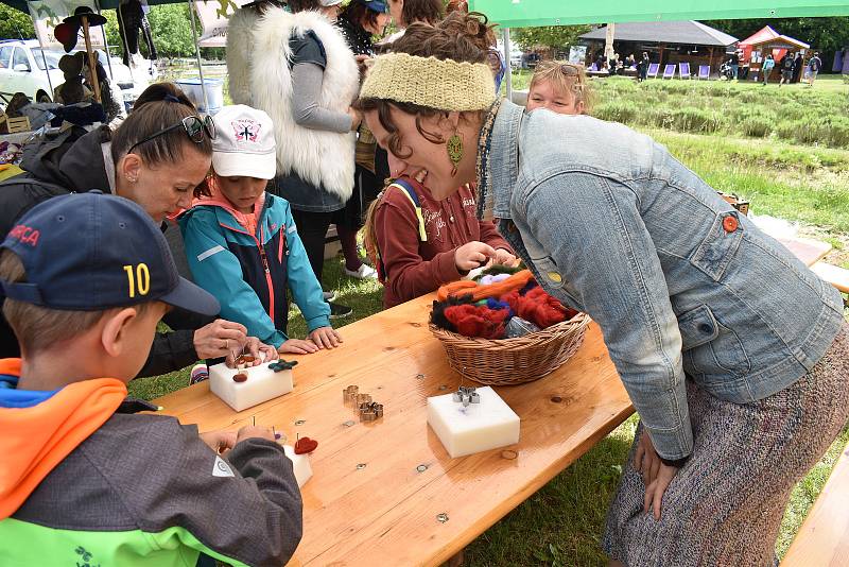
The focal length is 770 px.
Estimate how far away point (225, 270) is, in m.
1.924
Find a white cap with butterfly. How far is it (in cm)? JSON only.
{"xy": [244, 143], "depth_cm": 191.2}
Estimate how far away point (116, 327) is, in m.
1.034
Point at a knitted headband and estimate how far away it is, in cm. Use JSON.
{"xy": [430, 82], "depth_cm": 128.0}
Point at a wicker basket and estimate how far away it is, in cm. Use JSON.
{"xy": [513, 354], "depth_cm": 151.8}
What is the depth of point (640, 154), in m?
1.180
